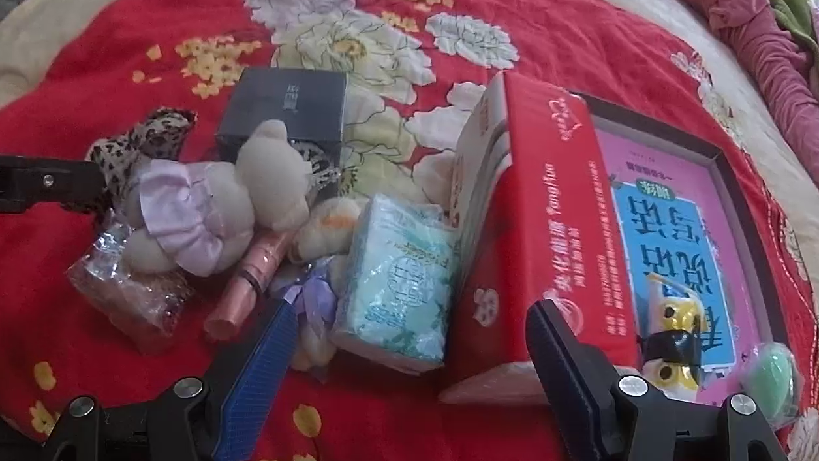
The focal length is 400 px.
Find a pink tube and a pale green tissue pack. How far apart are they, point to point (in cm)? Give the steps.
Pink tube: pixel (254, 275), depth ≈ 18.4 cm
Pale green tissue pack: pixel (401, 282), depth ≈ 18.0 cm
Offset in the image plane ≈ 7.2 cm
Depth offset = 18.4 − 18.0 = 0.4 cm
Total distance = √(offset in the image plane² + depth offset²) = √(7.2² + 0.4²) = 7.2 cm
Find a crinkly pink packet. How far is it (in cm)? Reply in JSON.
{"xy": [123, 295], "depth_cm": 15.6}
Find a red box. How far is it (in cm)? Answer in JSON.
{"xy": [528, 223], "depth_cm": 17.5}
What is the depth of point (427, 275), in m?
0.19
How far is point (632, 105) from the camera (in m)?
0.41
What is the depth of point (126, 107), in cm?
27.1
